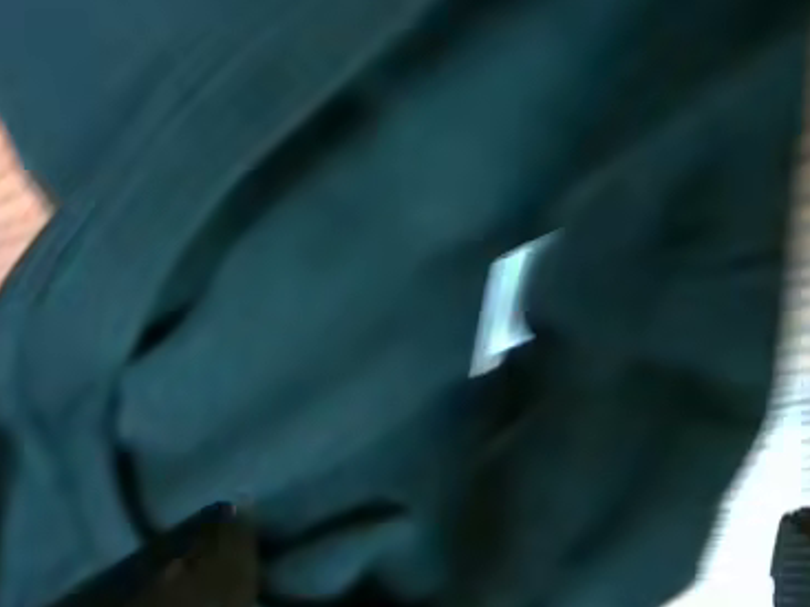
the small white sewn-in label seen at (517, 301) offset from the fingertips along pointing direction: 10.4 centimetres
